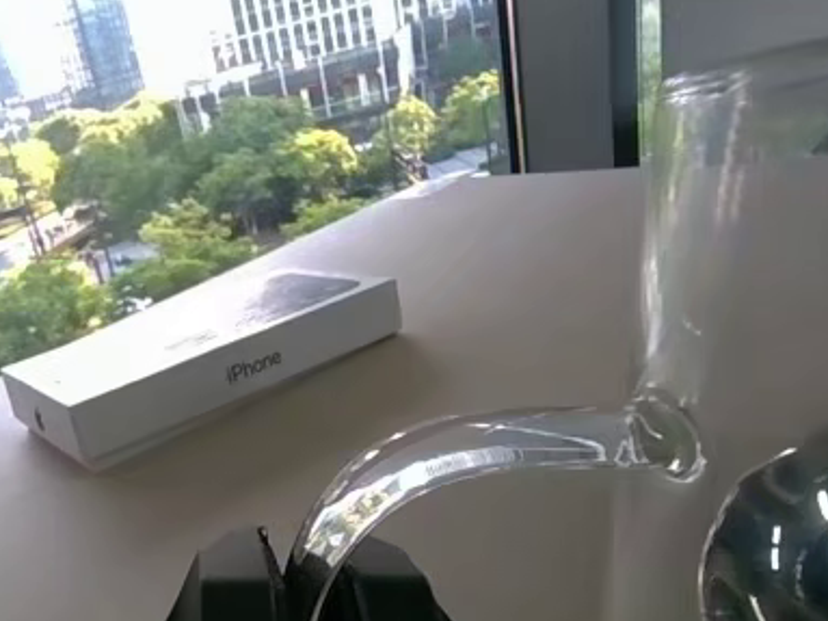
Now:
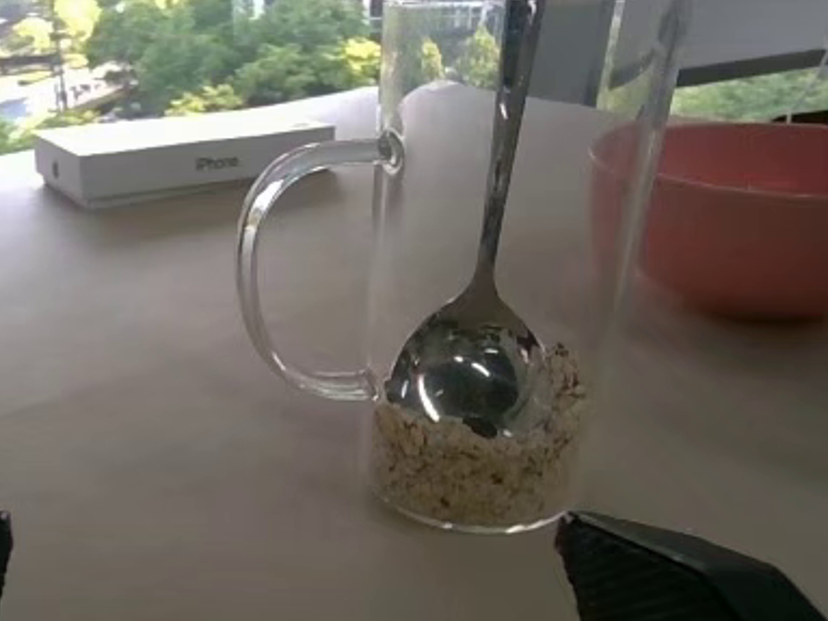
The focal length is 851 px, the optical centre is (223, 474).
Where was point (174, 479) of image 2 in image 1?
out of view
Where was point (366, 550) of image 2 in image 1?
out of view
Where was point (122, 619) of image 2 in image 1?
out of view
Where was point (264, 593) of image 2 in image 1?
out of view
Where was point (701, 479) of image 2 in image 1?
out of view
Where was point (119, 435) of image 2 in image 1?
out of view
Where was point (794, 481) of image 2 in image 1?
out of view
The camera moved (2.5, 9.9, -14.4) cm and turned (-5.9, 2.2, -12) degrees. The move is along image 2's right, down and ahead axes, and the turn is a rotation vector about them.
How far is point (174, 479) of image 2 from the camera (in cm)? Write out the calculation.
Same point in image 1: out of view, so can't triangulate
Depth by eye ~ 24.8 cm
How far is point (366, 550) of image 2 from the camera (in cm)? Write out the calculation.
Same point in image 1: out of view, so can't triangulate
Depth by eye ~ 21.7 cm
